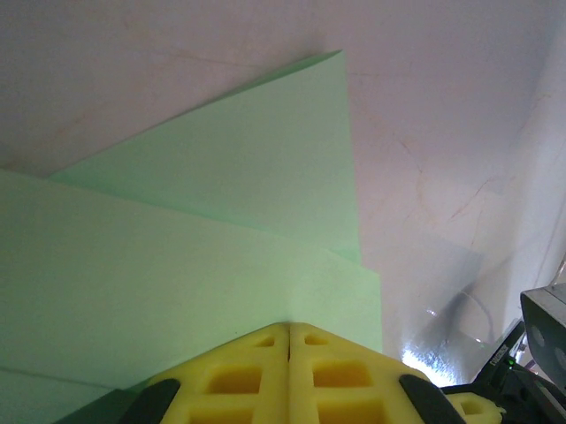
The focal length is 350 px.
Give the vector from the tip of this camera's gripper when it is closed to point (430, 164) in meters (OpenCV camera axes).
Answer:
(0.048, -0.051, 0.024)

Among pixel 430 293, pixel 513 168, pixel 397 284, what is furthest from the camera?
pixel 513 168

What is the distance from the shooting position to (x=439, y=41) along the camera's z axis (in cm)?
9.5

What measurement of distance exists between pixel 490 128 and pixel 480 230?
0.064 meters

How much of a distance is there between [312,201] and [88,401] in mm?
59

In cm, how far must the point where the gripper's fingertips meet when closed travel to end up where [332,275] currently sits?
2.2

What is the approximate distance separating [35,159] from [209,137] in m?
0.025

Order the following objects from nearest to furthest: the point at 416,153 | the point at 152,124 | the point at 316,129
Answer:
1. the point at 152,124
2. the point at 316,129
3. the point at 416,153

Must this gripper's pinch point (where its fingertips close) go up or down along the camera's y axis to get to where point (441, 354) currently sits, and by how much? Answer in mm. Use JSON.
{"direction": "down", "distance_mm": 57}

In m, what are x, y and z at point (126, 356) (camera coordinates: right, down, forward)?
(-0.029, 0.027, 0.063)

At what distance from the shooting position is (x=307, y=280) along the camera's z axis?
0.093 m

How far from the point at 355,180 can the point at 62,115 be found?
67mm

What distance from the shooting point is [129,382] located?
0.215ft

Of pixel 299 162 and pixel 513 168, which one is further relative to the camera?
pixel 513 168

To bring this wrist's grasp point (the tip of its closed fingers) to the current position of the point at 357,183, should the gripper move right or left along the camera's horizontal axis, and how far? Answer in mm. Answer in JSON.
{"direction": "right", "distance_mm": 18}

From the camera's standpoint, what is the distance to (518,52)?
0.135m

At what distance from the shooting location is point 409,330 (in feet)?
0.532

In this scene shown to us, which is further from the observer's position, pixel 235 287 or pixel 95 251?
pixel 235 287

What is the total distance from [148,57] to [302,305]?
7.1 cm

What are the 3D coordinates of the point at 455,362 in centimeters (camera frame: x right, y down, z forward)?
(13.0, 11.4, 26.0)

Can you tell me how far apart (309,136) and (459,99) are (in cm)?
7.0

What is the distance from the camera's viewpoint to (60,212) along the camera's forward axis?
0.048 metres

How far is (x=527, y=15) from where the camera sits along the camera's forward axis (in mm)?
129

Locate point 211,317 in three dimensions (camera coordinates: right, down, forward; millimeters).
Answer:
(-15, 23, 74)

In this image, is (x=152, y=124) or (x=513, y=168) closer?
(x=152, y=124)

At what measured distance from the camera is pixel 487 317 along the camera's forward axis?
281mm

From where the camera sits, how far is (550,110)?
19.6 centimetres
